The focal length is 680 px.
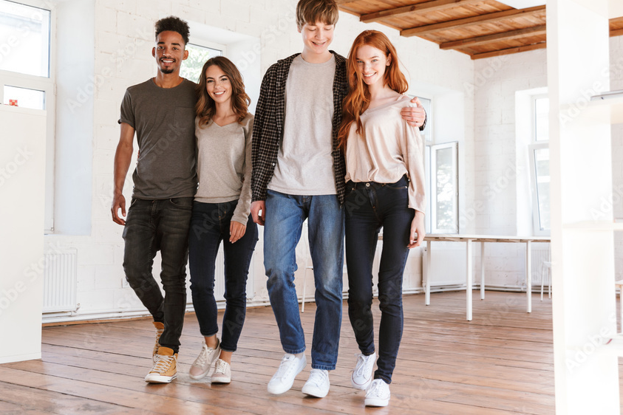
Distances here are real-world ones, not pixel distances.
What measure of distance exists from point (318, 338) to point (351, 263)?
308 millimetres

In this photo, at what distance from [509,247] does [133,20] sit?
5.17 meters

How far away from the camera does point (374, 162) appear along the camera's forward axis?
2.31m

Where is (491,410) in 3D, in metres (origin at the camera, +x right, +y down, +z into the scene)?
(0.59, 0.67, 2.26)

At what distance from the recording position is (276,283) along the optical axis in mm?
2426

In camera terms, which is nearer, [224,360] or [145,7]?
[224,360]

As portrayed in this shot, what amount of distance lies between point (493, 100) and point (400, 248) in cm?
649

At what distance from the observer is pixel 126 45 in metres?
4.95

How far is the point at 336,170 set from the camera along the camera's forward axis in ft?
7.79

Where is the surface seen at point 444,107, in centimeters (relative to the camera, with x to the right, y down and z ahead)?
(164, -124, 843)

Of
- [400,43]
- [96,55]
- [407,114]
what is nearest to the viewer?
[407,114]

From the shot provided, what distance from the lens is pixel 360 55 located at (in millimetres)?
2340

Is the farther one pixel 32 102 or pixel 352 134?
pixel 32 102

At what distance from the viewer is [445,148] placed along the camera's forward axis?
27.8 feet

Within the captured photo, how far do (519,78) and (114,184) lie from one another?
6447 millimetres

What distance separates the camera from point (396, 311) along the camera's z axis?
2335 millimetres

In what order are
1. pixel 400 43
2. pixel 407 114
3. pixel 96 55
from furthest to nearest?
pixel 400 43 → pixel 96 55 → pixel 407 114

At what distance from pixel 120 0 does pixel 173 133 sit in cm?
268

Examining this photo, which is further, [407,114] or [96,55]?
[96,55]

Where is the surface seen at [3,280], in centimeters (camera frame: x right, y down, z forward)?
(-142, 34, 313)

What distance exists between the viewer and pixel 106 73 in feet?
15.8

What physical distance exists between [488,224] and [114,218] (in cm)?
630

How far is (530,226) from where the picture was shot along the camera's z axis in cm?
818
